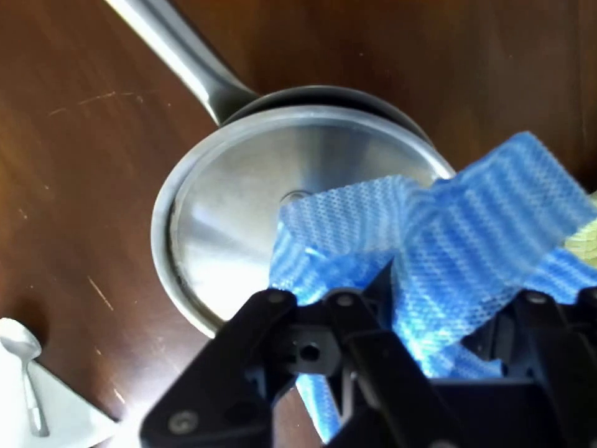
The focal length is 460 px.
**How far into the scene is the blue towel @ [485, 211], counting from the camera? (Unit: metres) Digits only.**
0.135

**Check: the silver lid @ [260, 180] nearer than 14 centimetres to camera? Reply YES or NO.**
NO

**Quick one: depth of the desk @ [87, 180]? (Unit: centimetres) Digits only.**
35.4

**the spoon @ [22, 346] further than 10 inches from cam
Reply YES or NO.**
YES

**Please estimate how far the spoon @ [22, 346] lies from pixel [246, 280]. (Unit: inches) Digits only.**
10.4

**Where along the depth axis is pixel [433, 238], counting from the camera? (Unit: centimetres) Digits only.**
13.7

